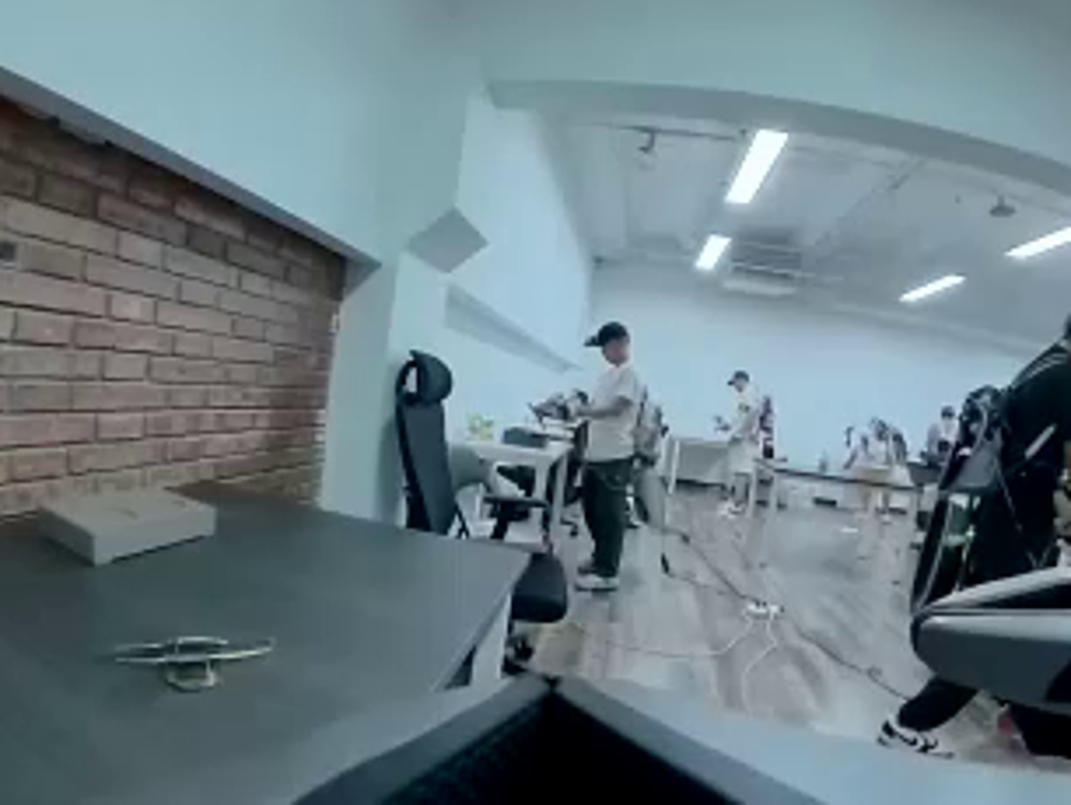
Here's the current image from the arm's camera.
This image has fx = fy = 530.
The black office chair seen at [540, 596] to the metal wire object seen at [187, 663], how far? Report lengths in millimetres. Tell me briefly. Around 1162mm.
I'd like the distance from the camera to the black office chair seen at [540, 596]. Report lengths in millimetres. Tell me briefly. Roughly 1527mm.
